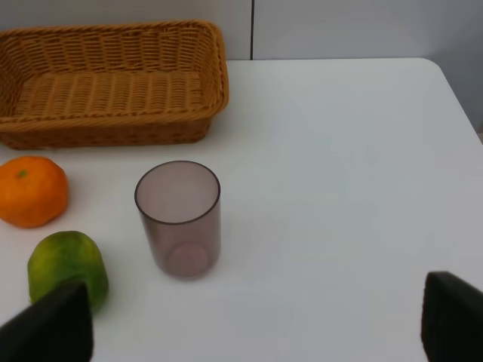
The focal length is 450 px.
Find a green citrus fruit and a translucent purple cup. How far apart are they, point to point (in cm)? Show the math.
Green citrus fruit: pixel (66, 256), depth ≈ 37.3 cm
Translucent purple cup: pixel (176, 196), depth ≈ 40.8 cm
Difference in the image plane ≈ 9.7 cm
Depth difference = 40.8 - 37.3 = 3.5 cm
Straight-line distance = sqrt(difference in the image plane^2 + depth difference^2) = sqrt(9.7^2 + 3.5^2) = 10.3 cm
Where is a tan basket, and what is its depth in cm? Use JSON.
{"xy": [134, 83], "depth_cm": 64.6}
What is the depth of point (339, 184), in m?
0.513
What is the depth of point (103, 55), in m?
0.643
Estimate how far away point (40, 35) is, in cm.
61.7
